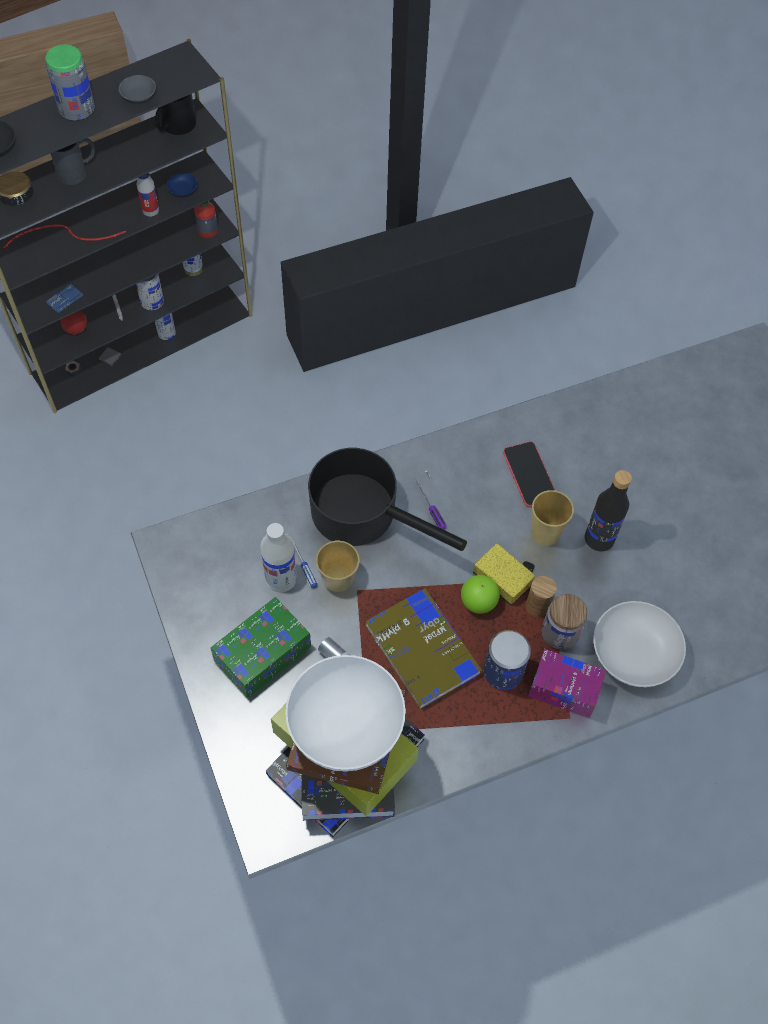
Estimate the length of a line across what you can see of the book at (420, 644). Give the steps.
Actual size: about 19.4 cm
Endpoints: (395, 605), (451, 690)
Size in the image = sqrt((451 - 395)^2 + (690 - 605)^2) = 102 px
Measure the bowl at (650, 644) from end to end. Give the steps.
Actual size: about 16.6 cm
Endpoints: (594, 644), (685, 644)
Size in the image = 685 - 594 = 91 px
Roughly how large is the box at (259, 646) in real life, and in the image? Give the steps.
Actual size: about 16.0 cm
Endpoints: (226, 674), (295, 618)
Size in the image = sqrt((295 - 226)^2 + (674 - 618)^2) = 89 px
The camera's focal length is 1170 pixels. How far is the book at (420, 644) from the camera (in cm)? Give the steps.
Distance = focal length * actual size / size in the image = 1170 * 19.4 / 102 = 222.5 cm
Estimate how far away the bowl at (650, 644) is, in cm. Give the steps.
Distance = focal length * actual size / size in the image = 1170 * 16.6 / 91 = 213.4 cm
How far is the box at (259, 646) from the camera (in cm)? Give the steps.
Distance = focal length * actual size / size in the image = 1170 * 16.0 / 89 = 210.3 cm
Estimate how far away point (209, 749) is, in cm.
207.8
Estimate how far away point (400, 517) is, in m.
2.206
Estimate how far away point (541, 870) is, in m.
2.753
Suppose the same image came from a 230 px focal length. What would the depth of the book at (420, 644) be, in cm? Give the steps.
Distance = focal length * actual size / size in the image = 230 * 19.4 / 102 = 43.7 cm
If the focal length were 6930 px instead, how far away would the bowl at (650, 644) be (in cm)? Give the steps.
Distance = focal length * actual size / size in the image = 6930 * 16.6 / 91 = 1264.2 cm
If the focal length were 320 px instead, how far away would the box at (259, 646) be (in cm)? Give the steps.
Distance = focal length * actual size / size in the image = 320 * 16.0 / 89 = 57.5 cm
